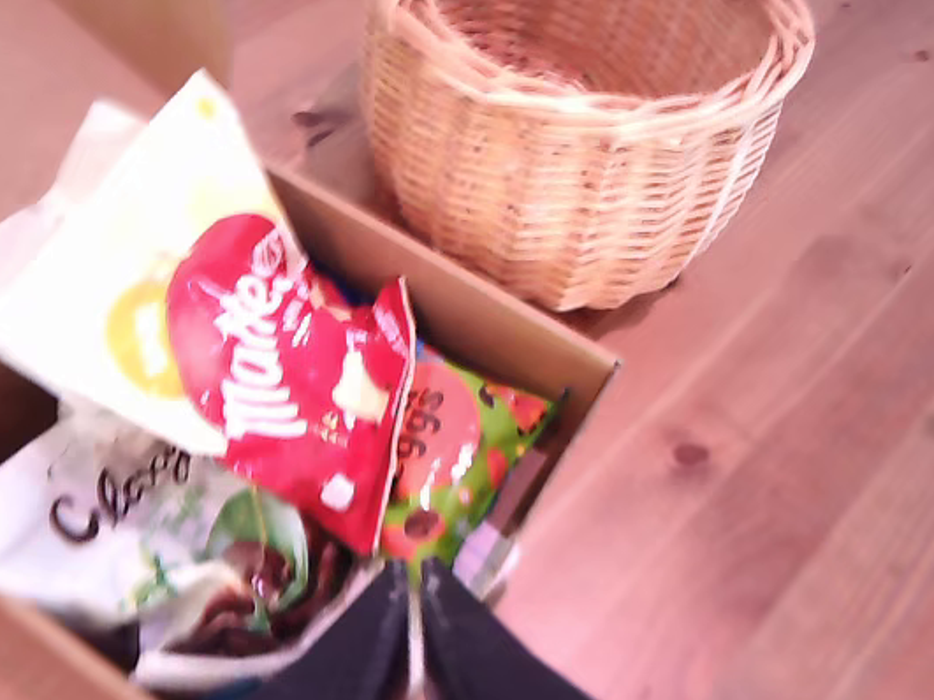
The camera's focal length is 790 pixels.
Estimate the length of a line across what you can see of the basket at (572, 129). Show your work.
Physical span ≈ 17.4 cm
Opposite edges: (372, 145), (767, 145)
Apparent span = 767 - 372 = 395 px
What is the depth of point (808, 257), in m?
0.43
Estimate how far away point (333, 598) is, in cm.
31.0
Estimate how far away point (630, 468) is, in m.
0.36
